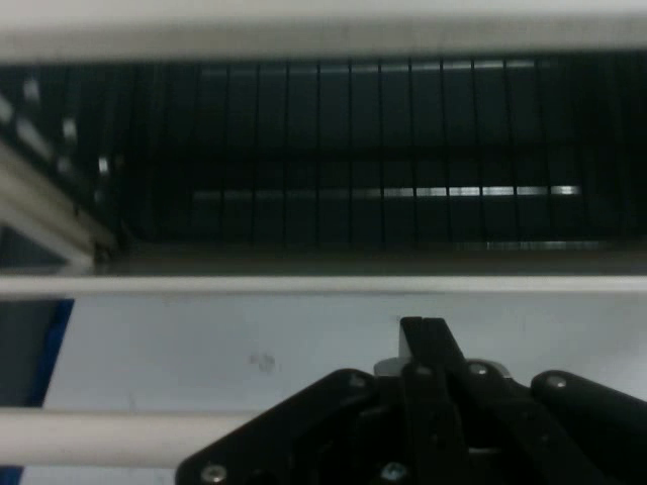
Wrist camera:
Q: Is distance camera to the surface at [217, 465] smaller than 4.6 cm?
[1] Yes
[2] No
A: 2
Q: is the surface at [461, 165] behind the surface at [117, 37] depth-wise
[1] No
[2] Yes
A: 2
Q: Checking: how far is the surface at [226, 404] from my camera right now?
[1] 45.2 cm
[2] 95.4 cm
A: 1
Q: What's the 3D distance the surface at [461, 165] to the surface at [455, 306]?
[1] 16.5 cm
[2] 11.0 cm
A: 2
